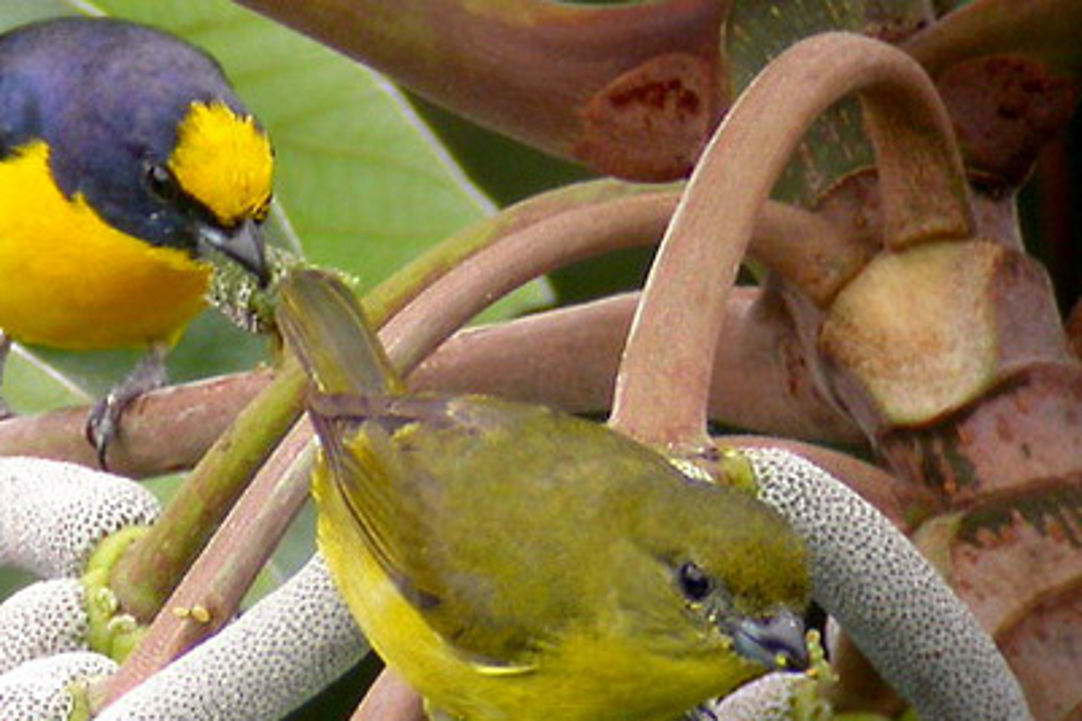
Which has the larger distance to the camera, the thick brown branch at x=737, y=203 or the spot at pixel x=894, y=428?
It would be the spot at pixel x=894, y=428.
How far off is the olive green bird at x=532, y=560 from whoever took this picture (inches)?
It's about 20.5in away.
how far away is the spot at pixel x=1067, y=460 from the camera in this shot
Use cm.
It's about 52.1cm away.
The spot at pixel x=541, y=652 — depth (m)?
Roughly 0.516m.
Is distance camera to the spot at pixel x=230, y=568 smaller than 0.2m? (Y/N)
N.
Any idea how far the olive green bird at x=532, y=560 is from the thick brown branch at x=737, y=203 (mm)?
About 81mm.
